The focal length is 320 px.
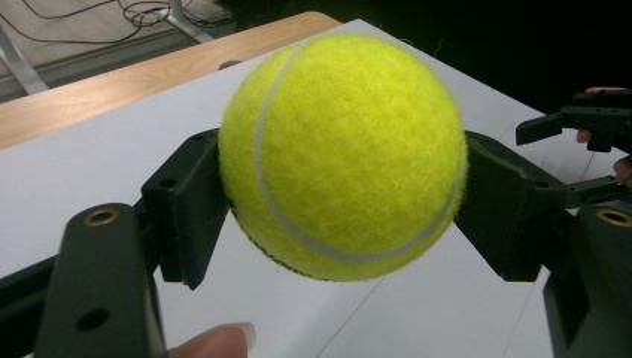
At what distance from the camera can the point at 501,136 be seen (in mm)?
396

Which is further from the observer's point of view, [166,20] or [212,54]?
[166,20]

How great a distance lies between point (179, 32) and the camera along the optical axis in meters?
1.827

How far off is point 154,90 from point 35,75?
54.84 inches

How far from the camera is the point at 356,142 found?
0.072 meters

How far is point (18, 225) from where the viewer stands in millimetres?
233

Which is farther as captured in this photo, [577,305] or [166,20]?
[166,20]

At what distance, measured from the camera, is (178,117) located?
13.12 inches

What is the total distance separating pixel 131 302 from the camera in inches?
2.05

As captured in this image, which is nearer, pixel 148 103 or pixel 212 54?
pixel 148 103

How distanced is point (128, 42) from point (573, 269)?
81.04 inches

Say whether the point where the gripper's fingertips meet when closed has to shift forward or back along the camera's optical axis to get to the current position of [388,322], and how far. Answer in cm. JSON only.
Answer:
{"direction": "forward", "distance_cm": 11.8}

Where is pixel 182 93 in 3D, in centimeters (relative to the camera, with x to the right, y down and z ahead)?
(-14.9, -9.6, 36.2)

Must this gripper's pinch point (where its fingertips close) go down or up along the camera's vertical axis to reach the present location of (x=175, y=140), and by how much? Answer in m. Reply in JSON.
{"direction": "up", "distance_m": 0.032}

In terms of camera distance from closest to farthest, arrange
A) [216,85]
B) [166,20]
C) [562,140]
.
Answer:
[216,85] < [562,140] < [166,20]

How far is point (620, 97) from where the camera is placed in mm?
293

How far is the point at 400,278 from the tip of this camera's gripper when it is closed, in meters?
0.174

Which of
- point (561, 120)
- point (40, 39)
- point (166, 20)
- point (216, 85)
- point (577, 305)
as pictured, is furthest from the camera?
point (166, 20)

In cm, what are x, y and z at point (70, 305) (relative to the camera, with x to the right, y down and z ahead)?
(-3.9, 2.0, 5.1)

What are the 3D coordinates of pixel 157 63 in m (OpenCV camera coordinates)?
(-0.212, -0.155, 0.429)

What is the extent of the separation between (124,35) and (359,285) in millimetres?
2022

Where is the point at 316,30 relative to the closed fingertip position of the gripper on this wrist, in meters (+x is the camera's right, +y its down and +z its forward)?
(-0.003, -0.253, 0.452)

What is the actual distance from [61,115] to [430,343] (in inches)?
16.19

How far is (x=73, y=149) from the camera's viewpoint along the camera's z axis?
287 millimetres

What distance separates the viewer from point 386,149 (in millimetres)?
73

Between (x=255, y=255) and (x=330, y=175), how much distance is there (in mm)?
187

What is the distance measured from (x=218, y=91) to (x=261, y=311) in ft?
0.839
